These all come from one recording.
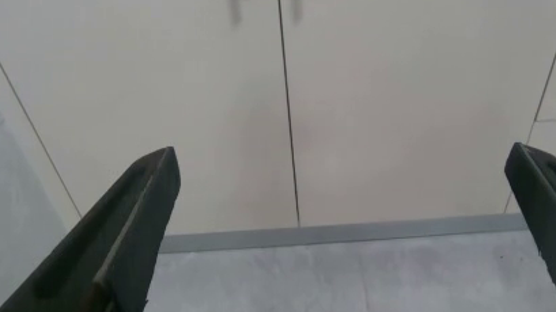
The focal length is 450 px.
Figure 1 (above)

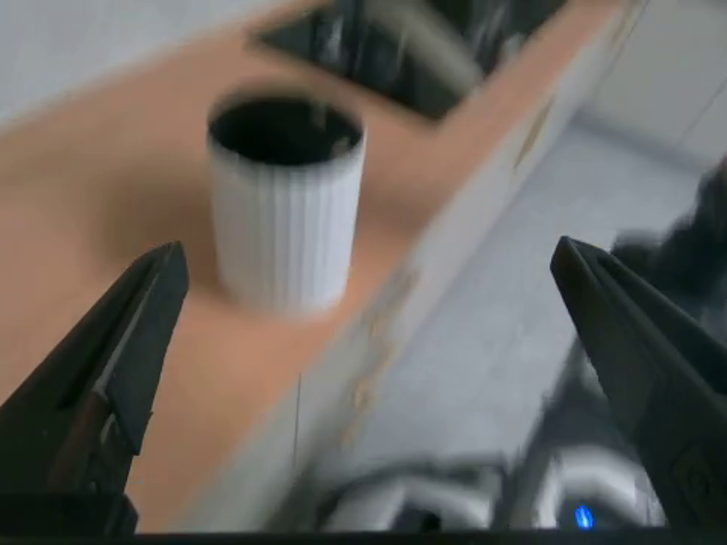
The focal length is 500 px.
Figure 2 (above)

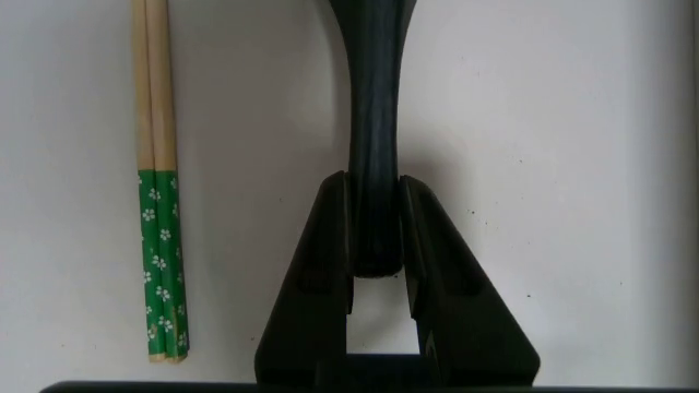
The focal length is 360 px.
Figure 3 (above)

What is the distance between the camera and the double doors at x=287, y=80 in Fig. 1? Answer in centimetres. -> approximately 67.5 centimeters
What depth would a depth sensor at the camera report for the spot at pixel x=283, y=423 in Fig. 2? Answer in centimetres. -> approximately 51.4 centimeters
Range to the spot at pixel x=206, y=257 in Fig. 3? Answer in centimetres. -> approximately 15.2 centimeters
